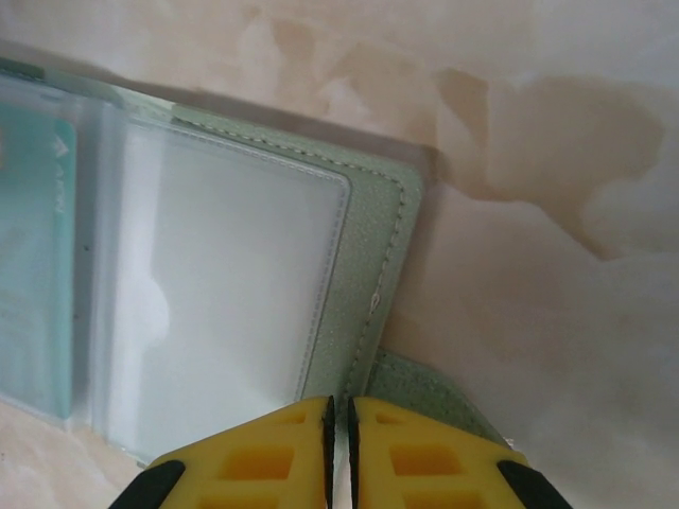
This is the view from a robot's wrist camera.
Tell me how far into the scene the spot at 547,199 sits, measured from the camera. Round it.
3 inches.
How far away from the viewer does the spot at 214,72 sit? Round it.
4 inches.
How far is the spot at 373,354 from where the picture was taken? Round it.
4 inches.
